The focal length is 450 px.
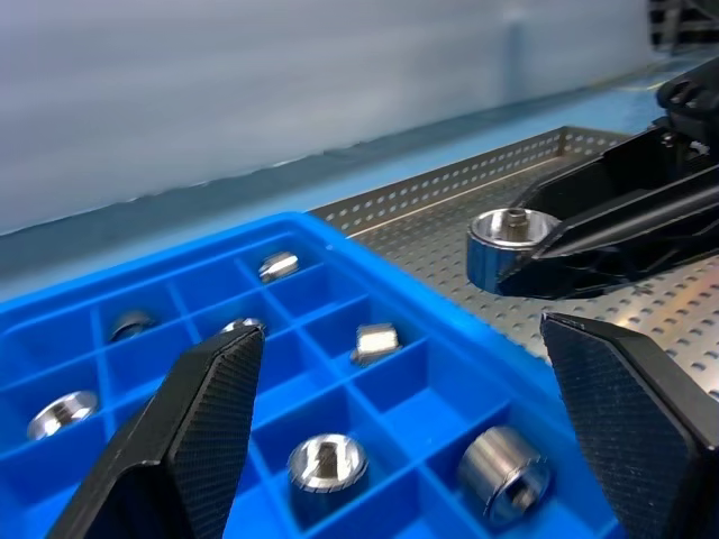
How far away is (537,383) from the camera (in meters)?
0.174

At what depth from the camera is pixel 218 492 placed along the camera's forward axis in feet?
0.244

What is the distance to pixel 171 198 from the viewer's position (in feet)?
1.928

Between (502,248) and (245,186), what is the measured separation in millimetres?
505

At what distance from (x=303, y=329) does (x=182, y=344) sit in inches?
3.16

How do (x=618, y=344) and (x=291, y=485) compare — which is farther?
(x=291, y=485)

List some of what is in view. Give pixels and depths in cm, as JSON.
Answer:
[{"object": "held roller", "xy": [510, 235], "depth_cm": 15.1}]

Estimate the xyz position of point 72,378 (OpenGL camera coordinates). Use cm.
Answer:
(-16.4, -6.0, -25.0)

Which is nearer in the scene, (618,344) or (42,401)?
(618,344)

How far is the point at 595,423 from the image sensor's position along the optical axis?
0.082 metres

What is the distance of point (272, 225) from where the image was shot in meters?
0.346

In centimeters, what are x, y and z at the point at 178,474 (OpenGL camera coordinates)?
(-2.6, -2.8, -6.2)

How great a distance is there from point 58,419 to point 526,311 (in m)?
0.288

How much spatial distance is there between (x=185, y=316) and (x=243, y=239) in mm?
82

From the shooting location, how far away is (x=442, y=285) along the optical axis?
0.343 meters

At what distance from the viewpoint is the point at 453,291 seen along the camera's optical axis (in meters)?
0.335

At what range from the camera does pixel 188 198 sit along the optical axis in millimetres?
583
